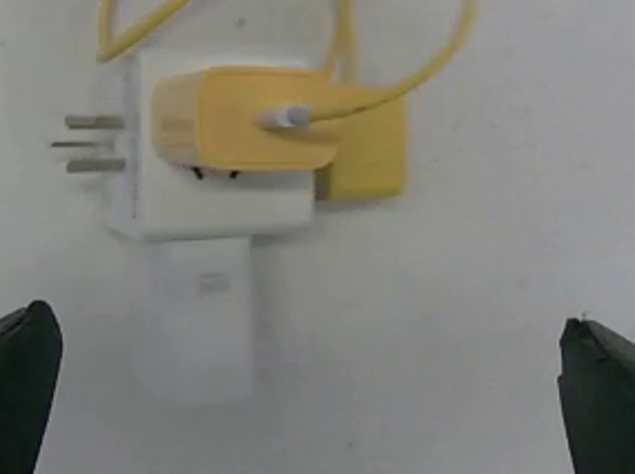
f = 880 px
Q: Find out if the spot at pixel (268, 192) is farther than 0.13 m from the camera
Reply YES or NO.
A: YES
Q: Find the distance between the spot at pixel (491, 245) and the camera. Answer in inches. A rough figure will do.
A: I'd estimate 16 in.
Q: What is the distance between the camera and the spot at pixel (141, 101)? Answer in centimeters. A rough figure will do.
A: 27 cm, roughly.
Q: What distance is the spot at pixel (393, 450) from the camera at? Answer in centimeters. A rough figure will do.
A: The spot at pixel (393, 450) sits about 38 cm away.
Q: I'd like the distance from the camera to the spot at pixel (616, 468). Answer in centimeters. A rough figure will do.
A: Somewhere near 12 cm.
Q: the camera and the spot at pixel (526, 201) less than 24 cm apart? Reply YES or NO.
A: NO
